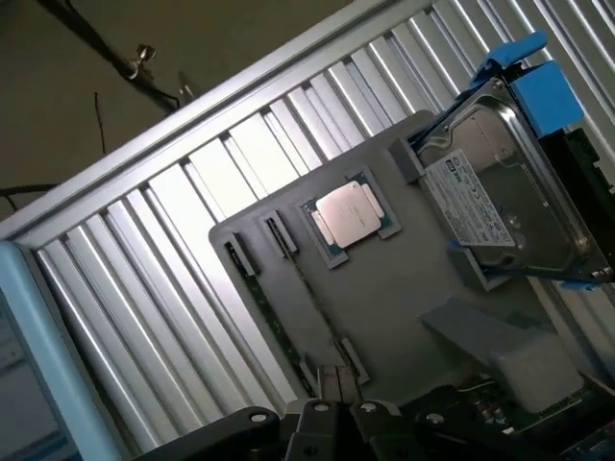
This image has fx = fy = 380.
What depth does the camera see pixel (570, 79) at (millimeters)? Tell me briefly.
Depth: 313 mm.
Depth estimate for pixel (332, 185), please. Report lengths in millimeters. Tell me briefly.
Roughly 304 mm from the viewpoint.
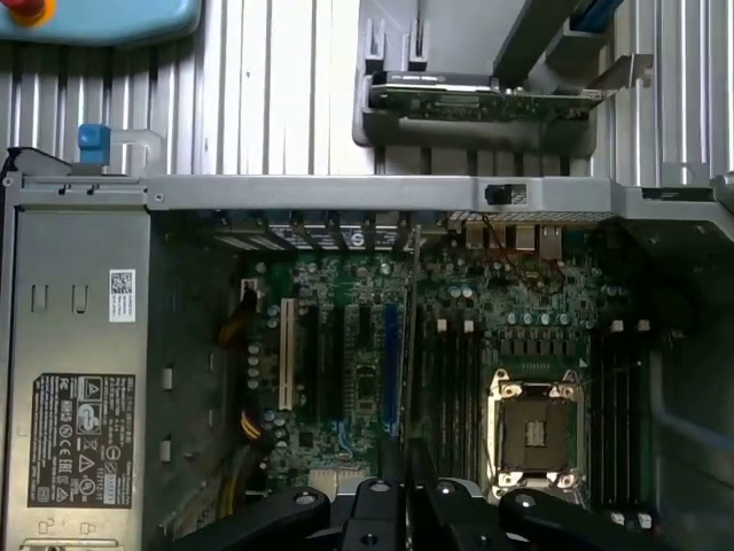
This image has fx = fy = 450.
What depth does the camera see pixel (122, 484) at (millimeters)? Tell me briefly.
Depth: 215 mm.
Depth estimate for pixel (442, 262), please. Report lengths in millimeters. Tell me briefly.
Roughly 366 mm from the viewpoint.
